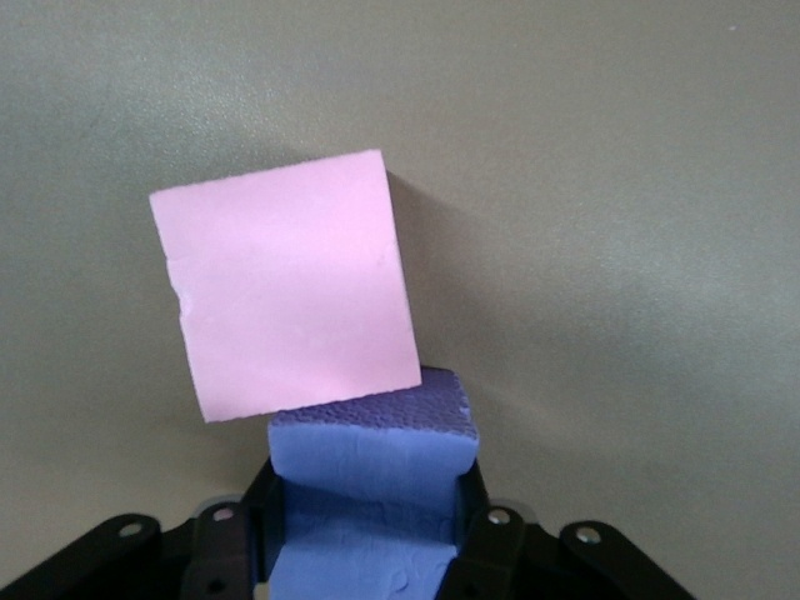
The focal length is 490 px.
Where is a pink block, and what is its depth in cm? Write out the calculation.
Position in the image: (288, 300)
Edges: (265, 171), (309, 405)
Apparent size = sqrt((309 - 265)^2 + (405 - 171)^2) = 238 px
Actual size: about 6.1 cm
Depth = focal length * actual size / apparent size = 490 * 6.1 / 238 = 12.6 cm
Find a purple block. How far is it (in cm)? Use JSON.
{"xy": [374, 438], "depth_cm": 13.2}
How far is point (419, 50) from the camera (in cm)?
17.0
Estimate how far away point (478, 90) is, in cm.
17.2
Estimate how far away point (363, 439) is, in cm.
13.2
